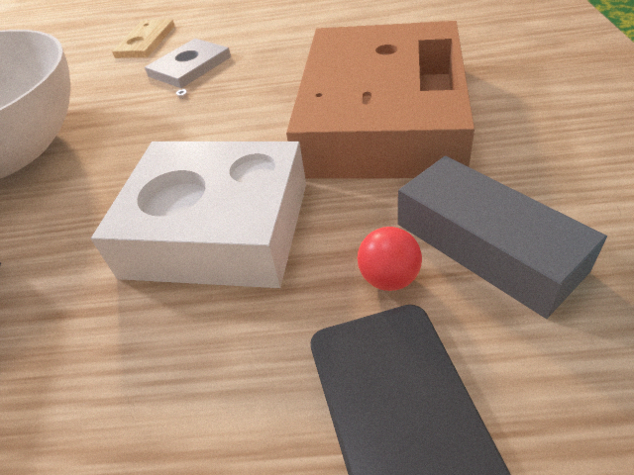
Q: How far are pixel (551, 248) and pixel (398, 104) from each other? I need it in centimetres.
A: about 16 cm
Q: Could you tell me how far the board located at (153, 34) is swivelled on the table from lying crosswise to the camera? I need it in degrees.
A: about 79°
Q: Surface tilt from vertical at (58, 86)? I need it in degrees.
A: about 12°
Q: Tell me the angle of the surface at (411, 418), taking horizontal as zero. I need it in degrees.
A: about 0°
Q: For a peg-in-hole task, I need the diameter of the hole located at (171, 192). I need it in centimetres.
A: about 5 cm
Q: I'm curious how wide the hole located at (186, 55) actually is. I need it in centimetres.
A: about 3 cm
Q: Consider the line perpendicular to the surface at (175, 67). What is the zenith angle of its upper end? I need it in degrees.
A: about 0°
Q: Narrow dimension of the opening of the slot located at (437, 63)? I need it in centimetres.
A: about 3 cm
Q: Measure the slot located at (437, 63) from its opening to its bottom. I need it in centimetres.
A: about 3 cm
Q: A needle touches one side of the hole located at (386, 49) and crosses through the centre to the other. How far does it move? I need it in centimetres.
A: about 2 cm
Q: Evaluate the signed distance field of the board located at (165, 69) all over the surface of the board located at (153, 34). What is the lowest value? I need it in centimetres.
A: about 4 cm
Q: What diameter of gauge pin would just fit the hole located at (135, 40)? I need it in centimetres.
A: about 2 cm
